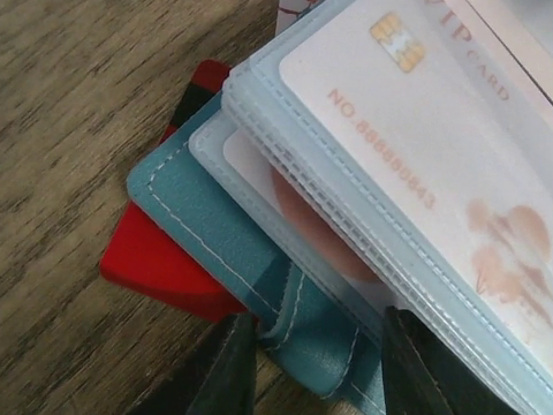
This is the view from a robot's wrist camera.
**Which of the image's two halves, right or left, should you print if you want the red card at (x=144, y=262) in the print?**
Left

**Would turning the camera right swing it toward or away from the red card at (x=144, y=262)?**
Away from

